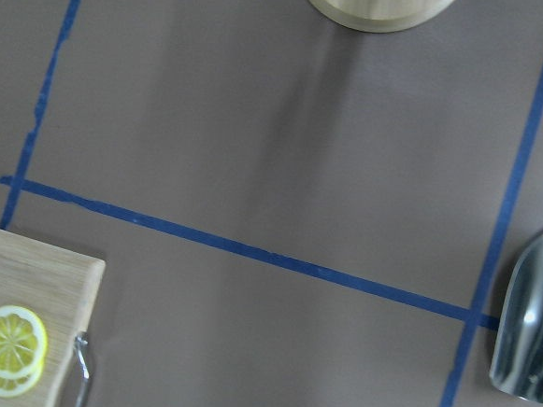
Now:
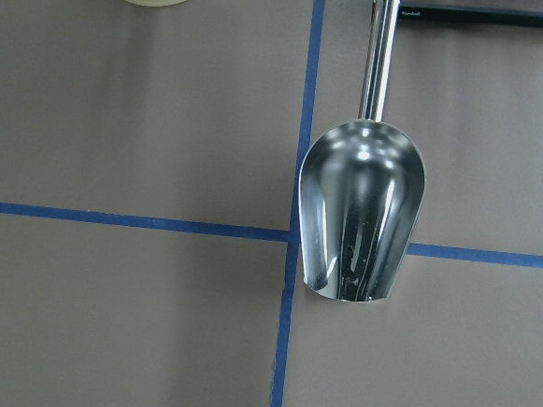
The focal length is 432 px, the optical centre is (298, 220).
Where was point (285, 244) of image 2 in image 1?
[461, 323]
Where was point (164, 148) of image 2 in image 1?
[344, 193]
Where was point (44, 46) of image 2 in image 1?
[225, 50]
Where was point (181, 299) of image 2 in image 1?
[337, 359]
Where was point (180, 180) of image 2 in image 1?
[357, 231]
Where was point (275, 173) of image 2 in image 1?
[464, 243]
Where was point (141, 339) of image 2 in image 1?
[286, 392]
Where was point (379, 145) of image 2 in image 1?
out of view
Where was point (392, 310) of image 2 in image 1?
out of view
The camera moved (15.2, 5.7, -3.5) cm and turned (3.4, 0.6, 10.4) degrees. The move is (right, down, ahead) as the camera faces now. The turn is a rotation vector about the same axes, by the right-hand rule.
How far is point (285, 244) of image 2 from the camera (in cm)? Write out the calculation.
In image 1: (461, 323)
Lens distortion: small
With the camera's turn undone = (461, 323) rotated by (-3.4, -0.6, -10.4) degrees = (476, 319)
Shift in x = 476 - 285 = 191 px
Pixels from centre = 476 - 298 = 178 px
Depth = (focal length × move right - pixels from centre × move ahead) / shift = (432 × 15.2 - 178 × (-3.5)) / 191 = (6566.4 - (-623)) / 191 = 7189.4 / 191 = 37.6 cm
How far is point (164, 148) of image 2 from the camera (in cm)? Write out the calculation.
In image 1: (344, 193)
Lens distortion: small
With the camera's turn undone = (344, 193) rotated by (-3.4, -0.6, -10.4) degrees = (336, 211)
Shift in x = 336 - 164 = 172 px
Pixels from centre = 336 - 298 = 38 px
Depth = (focal length × move right - pixels from centre × move ahead) / shift = (432 × 15.2 - 38 × (-3.5)) / 172 = (6566.4 - (-133)) / 172 = 6699.4 / 172 = 38.9 cm
